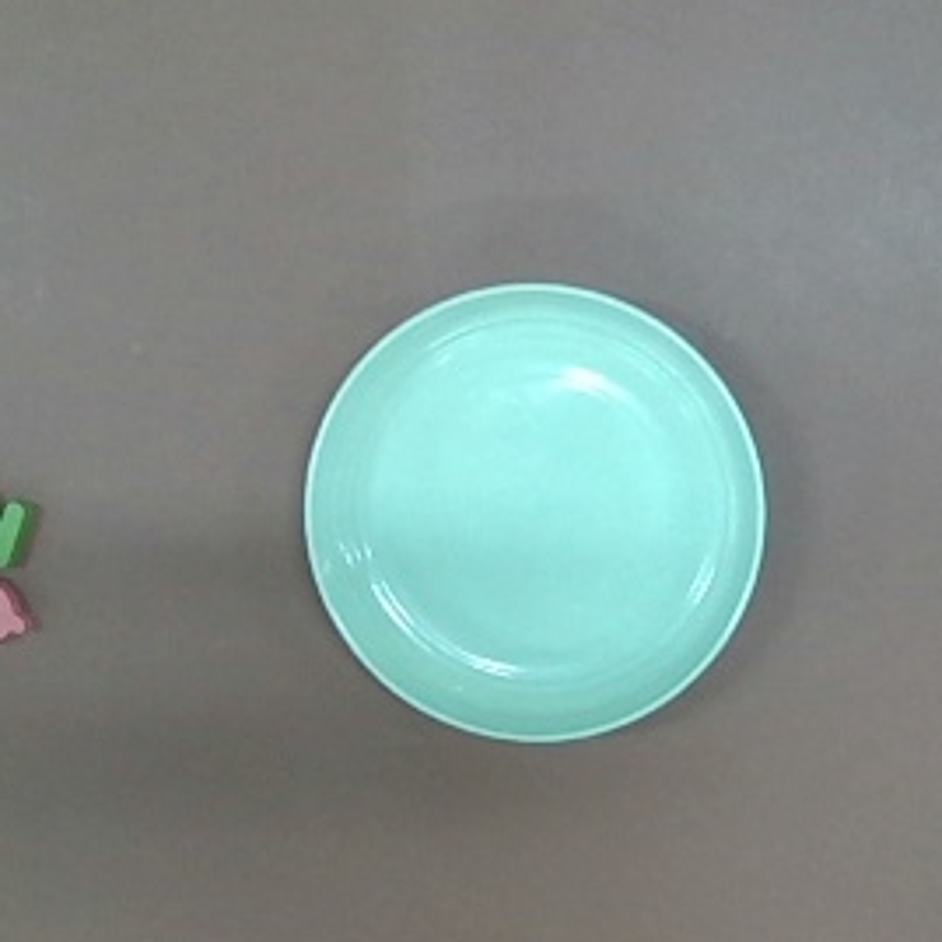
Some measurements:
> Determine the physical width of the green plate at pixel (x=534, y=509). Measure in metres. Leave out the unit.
0.20
